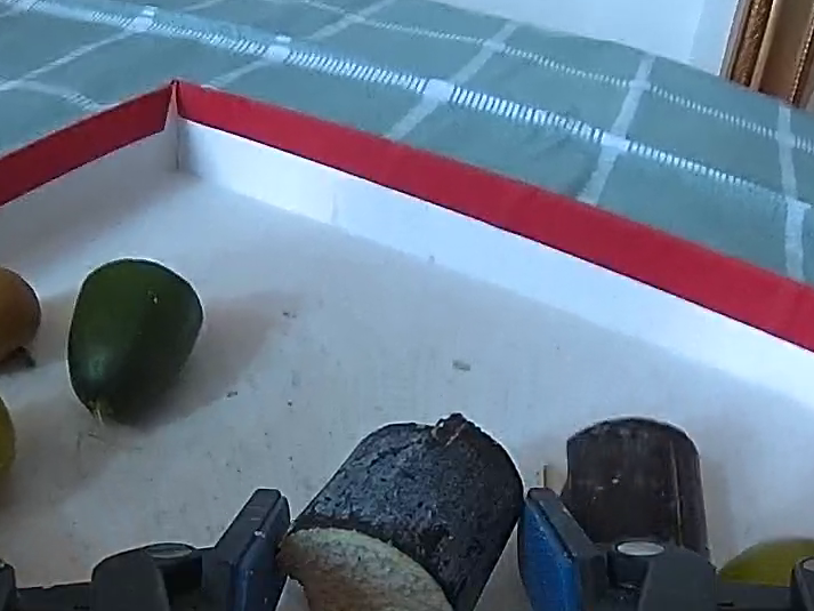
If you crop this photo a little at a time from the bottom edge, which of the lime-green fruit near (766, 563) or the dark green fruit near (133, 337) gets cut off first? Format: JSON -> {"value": "the lime-green fruit"}
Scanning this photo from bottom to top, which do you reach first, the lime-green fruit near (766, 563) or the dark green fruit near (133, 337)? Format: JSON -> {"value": "the lime-green fruit"}
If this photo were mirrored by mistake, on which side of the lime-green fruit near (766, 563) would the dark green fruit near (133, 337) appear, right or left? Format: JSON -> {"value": "right"}
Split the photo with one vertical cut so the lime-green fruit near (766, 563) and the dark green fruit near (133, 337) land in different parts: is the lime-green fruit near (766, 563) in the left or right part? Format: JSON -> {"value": "right"}
